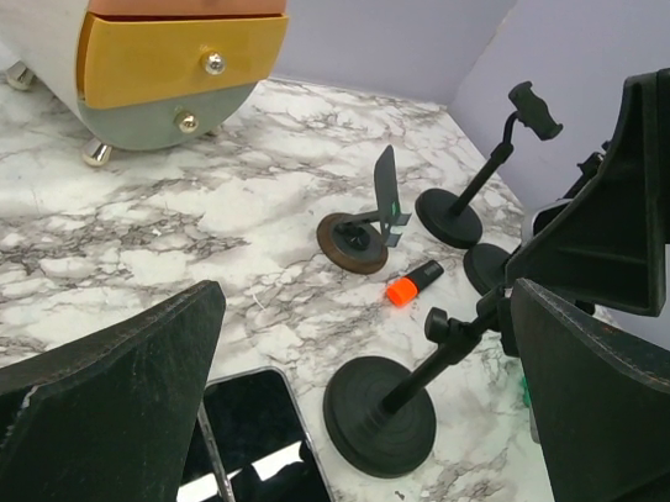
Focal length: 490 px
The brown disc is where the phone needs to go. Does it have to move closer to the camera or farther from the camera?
farther
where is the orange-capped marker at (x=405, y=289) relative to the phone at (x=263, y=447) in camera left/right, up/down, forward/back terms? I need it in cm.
11.6 to the right, then 9.9 up, then 19.3 forward
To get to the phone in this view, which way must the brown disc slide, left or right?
left
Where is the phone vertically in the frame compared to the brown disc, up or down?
down
